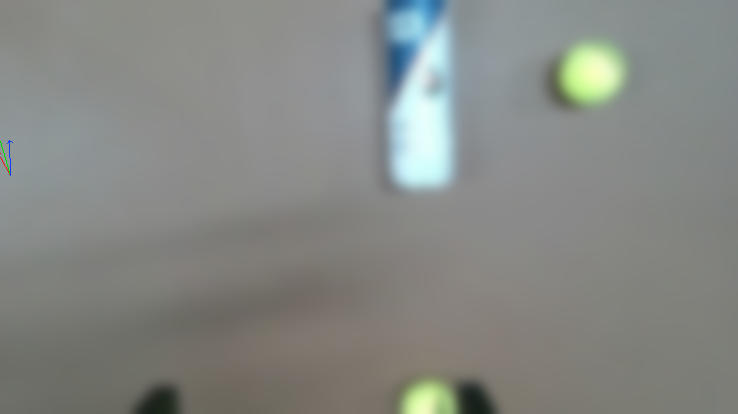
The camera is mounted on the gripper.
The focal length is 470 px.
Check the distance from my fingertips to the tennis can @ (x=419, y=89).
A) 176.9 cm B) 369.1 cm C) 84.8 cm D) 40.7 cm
D
